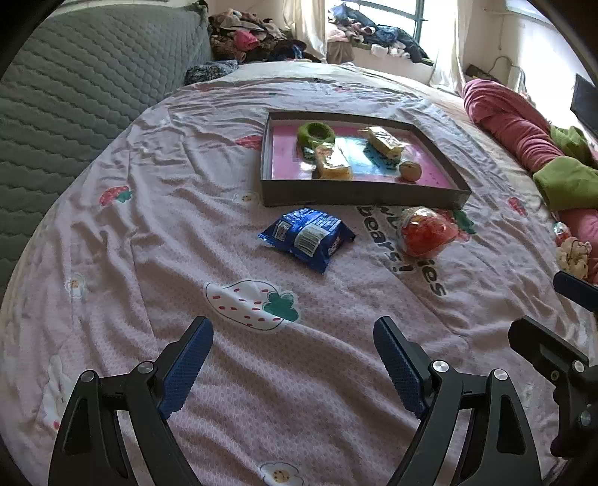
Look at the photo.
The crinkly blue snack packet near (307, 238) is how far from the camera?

20.7 cm

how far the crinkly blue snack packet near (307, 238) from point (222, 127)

34.2 cm

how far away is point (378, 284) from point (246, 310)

11.7 cm

